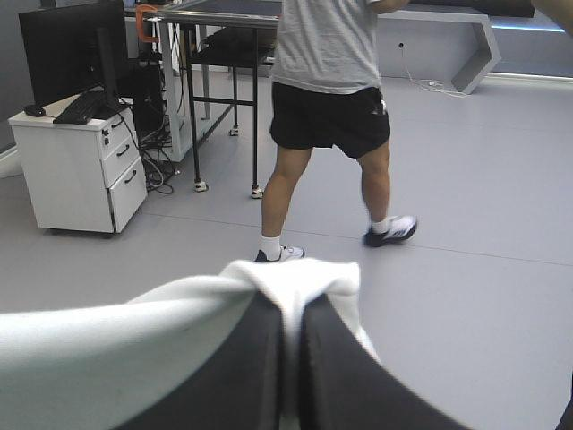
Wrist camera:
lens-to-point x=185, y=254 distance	2.09 m
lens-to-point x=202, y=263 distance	2.04 m
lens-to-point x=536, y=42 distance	4.40 m
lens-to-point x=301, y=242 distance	2.15 m
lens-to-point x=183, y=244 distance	2.16 m
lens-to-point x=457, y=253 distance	2.12 m
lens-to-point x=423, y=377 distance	1.50 m
